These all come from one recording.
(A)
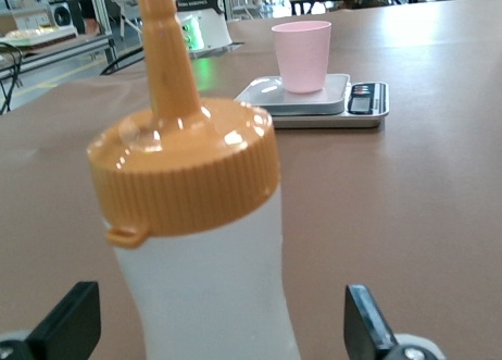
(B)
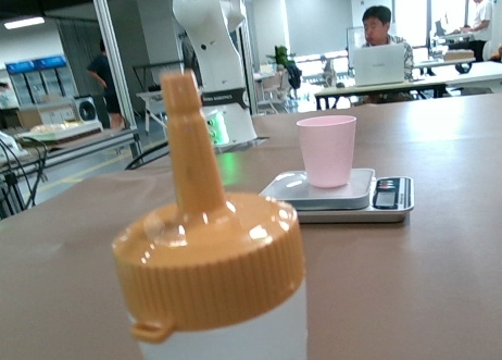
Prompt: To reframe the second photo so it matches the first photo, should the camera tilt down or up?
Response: Down

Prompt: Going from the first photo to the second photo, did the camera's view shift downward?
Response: No

